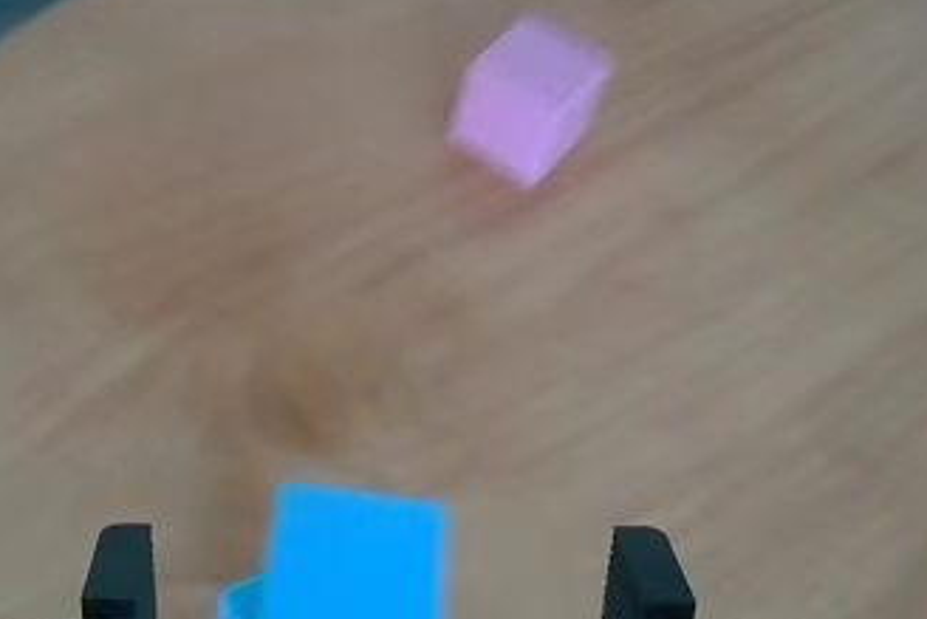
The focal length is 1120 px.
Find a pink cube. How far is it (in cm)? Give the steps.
Location: (529, 94)
Endpoints: (489, 164), (564, 31)
Span in the image = sqrt((564 - 489)**2 + (164 - 31)**2) = 153 px
Physical span ~ 4.4 cm
Depth = focal length * physical span / span in the image = 1120 * 4.4 / 153 = 32.2 cm
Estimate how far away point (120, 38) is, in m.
0.35
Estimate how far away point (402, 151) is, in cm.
33.3
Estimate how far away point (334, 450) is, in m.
0.27
